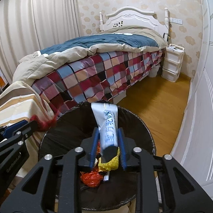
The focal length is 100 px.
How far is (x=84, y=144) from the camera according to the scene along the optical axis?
0.09 meters

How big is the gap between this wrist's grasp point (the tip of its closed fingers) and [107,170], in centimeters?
16.8

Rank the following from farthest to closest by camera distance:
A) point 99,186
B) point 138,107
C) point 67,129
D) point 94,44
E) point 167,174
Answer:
point 138,107
point 94,44
point 67,129
point 99,186
point 167,174

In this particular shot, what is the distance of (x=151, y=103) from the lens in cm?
105.7

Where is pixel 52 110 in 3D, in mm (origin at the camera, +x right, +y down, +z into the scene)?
(-245, 20, 410)

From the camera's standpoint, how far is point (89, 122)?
0.32 metres

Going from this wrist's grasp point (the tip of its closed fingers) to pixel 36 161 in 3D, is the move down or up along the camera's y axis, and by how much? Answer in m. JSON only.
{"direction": "down", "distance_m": 0.083}

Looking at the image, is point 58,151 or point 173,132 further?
point 173,132

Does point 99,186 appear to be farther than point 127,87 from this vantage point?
No

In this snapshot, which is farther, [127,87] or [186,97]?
[186,97]

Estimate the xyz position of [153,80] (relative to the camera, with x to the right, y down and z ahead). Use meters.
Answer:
(0.718, -0.410, 1.401)

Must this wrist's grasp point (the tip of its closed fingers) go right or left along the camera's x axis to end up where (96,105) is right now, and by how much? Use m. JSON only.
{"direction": "left", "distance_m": 0.019}

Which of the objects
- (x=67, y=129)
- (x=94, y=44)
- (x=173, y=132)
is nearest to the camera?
(x=67, y=129)

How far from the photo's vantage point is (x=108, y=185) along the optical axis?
0.649ft

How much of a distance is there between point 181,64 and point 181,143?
1.37m

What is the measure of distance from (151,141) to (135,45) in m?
0.78

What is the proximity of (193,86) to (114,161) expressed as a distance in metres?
1.63

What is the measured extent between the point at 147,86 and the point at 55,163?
1.39 m

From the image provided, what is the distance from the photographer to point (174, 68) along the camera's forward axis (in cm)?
120.9

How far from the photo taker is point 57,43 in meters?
1.64

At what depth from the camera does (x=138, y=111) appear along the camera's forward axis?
0.99 meters

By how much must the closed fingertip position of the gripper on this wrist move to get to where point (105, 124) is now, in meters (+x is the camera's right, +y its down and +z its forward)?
(-0.005, -0.015, -0.015)

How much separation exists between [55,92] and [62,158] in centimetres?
42.2

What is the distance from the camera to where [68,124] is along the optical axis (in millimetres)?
291

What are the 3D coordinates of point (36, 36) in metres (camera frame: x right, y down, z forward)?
(-1.288, -1.257, 1.152)

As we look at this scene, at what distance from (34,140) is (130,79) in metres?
0.83

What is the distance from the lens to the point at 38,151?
0.18m
